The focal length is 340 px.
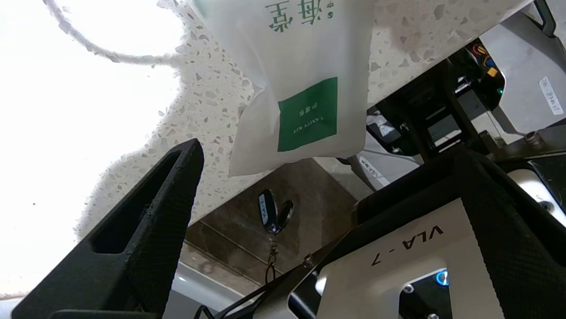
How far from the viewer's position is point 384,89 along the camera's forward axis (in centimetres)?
15.3

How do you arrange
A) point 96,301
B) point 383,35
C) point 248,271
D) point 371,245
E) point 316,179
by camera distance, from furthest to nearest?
point 316,179, point 248,271, point 371,245, point 383,35, point 96,301

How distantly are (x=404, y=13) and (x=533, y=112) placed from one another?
3.173ft

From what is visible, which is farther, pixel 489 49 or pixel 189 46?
pixel 489 49

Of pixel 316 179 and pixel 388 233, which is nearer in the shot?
pixel 388 233

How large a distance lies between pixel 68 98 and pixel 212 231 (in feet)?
2.032

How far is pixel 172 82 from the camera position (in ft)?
0.520

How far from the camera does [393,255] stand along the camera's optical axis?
0.245 m

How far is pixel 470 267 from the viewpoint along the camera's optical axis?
18.8cm

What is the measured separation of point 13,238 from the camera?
0.803 ft

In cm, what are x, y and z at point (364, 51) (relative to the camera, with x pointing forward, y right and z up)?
(14.0, 3.3, 4.4)

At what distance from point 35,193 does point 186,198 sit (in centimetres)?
15.9

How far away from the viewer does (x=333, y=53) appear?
0.440 feet

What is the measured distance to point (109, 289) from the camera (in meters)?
0.067

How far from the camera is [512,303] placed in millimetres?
83

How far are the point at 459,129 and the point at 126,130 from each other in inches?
29.94

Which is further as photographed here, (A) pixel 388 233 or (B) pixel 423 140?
(B) pixel 423 140

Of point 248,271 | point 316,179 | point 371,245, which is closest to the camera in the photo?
point 371,245

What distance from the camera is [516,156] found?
0.773ft

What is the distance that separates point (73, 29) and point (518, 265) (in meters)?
0.178

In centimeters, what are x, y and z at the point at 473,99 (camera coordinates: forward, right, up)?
(89.4, 51.2, 16.0)

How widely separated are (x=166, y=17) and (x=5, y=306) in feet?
0.988

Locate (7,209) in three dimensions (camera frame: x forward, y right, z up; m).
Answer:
(0.224, -0.174, -0.032)
